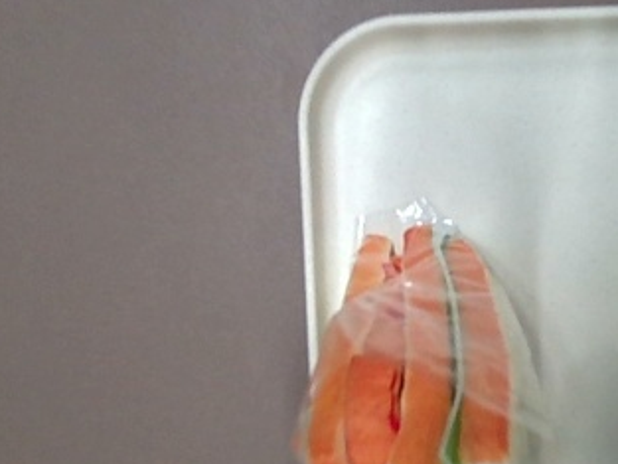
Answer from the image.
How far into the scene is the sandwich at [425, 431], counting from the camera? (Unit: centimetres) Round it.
Approximately 17 centimetres.
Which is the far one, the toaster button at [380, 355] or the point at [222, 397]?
Not in the image.
